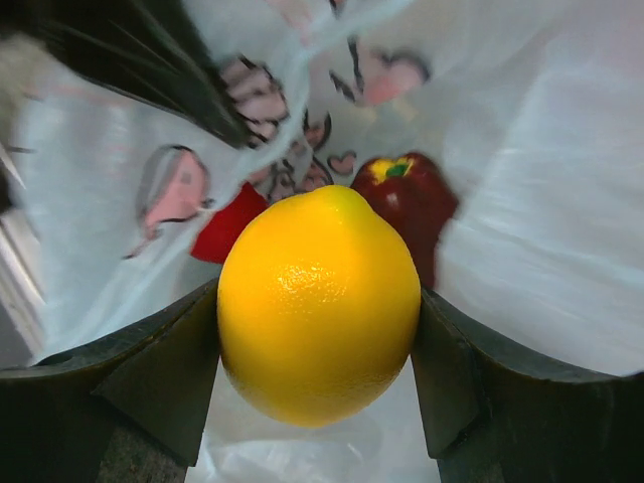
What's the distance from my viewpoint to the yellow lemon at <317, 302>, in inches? Somewhere near 4.2 in.
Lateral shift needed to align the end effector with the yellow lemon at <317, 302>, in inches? Maybe 0.1 in to the right.
